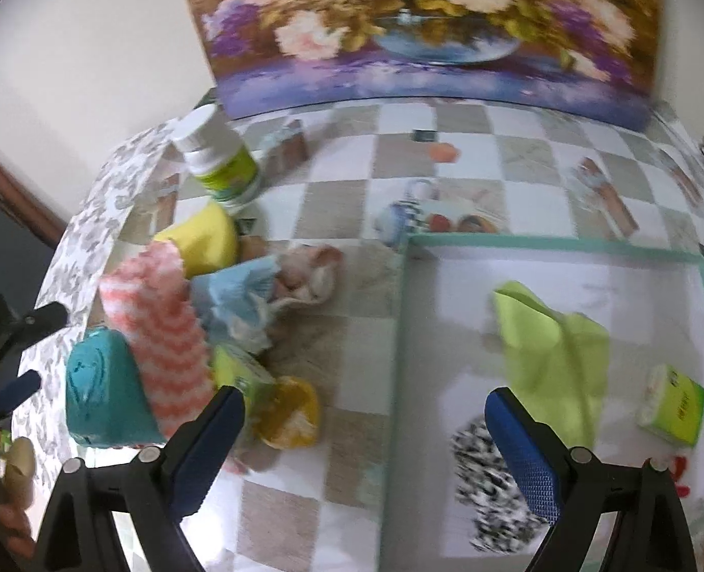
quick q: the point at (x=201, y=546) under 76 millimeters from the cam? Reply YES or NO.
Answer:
NO
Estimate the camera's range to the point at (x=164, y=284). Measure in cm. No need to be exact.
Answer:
22 centimeters
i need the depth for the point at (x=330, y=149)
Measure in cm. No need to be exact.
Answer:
32 centimeters
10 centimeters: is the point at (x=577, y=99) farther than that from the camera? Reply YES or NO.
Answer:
YES
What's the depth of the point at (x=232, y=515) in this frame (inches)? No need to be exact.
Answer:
7 inches
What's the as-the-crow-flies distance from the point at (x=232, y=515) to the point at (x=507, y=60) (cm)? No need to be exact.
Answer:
52 centimeters
